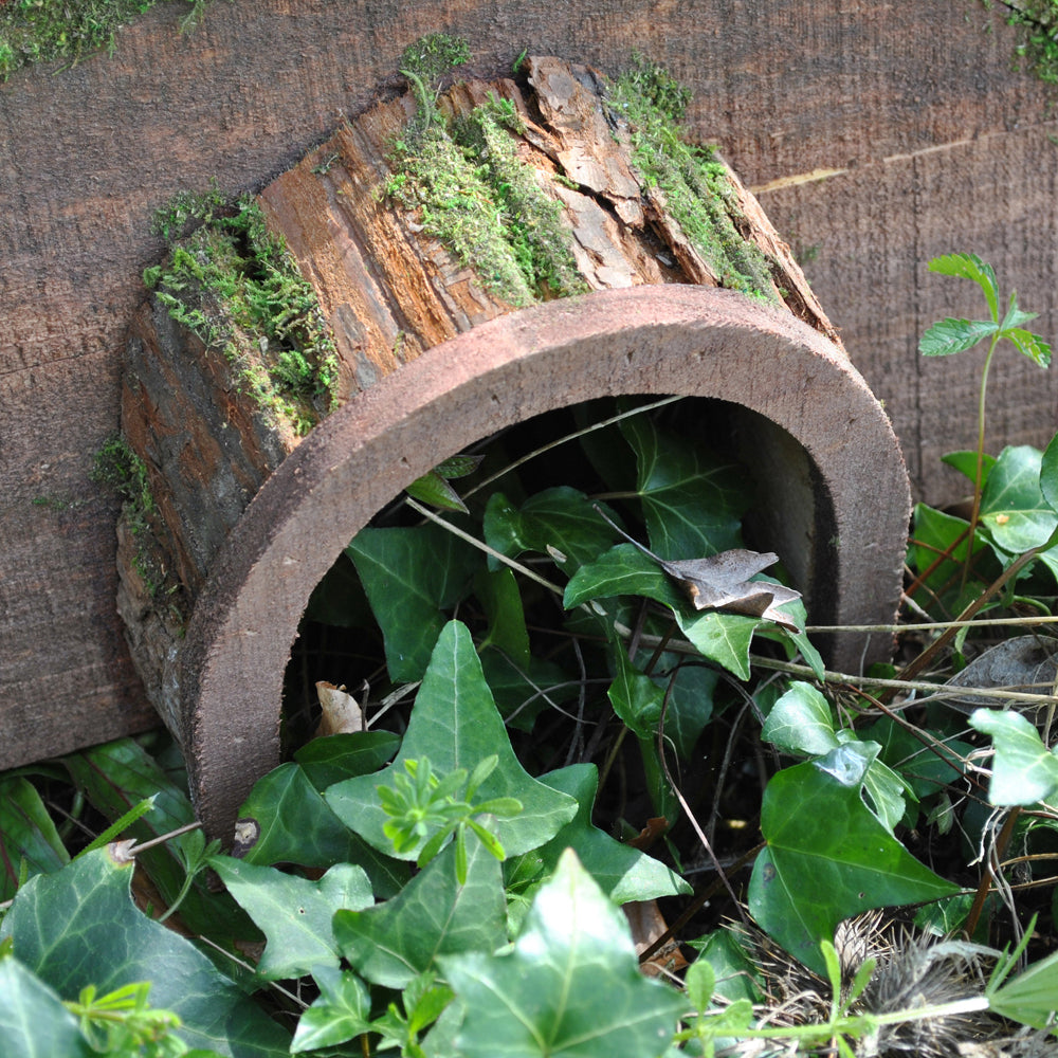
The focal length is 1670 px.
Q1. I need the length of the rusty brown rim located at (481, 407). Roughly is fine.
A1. 7in.

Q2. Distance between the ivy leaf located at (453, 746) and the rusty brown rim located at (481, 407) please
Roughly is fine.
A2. 3in.

